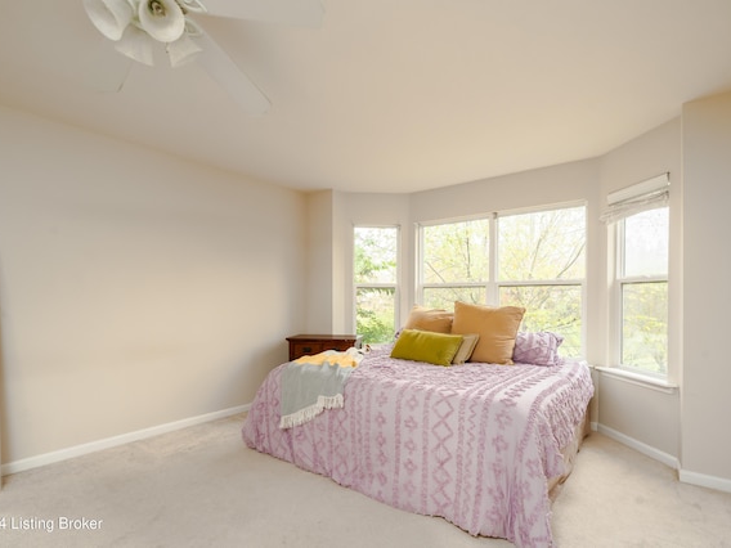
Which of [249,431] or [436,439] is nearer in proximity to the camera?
[436,439]

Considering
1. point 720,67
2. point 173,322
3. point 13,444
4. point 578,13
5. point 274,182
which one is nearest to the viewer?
point 578,13

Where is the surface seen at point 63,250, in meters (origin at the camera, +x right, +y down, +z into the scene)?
(-2.12, -0.17, 3.00)

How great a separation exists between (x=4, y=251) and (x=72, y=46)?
1497 mm

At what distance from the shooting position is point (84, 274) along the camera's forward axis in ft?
10.2

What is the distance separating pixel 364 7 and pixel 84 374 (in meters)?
3.06

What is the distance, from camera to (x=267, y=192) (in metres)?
4.47

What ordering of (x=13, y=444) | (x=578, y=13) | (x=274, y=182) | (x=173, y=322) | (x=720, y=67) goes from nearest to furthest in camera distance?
(x=578, y=13), (x=720, y=67), (x=13, y=444), (x=173, y=322), (x=274, y=182)

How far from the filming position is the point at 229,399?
13.3ft

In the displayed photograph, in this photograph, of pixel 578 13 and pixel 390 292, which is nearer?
pixel 578 13

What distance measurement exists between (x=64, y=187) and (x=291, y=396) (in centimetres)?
219

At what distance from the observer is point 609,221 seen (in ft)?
11.4

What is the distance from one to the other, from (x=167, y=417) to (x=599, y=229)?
404cm

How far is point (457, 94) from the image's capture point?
250 centimetres

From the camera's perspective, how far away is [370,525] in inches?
83.8

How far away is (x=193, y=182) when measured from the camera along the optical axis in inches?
150

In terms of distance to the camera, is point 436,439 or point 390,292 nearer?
point 436,439

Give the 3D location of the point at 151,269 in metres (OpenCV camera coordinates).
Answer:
(-1.77, -0.04, 3.50)

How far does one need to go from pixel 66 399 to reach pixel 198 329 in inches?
43.1

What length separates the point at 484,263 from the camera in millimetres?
4395

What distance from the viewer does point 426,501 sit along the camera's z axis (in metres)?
2.22

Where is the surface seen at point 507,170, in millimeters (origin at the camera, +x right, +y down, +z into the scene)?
(1376, -1001, 4045)

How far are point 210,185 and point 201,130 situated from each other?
36.4 inches
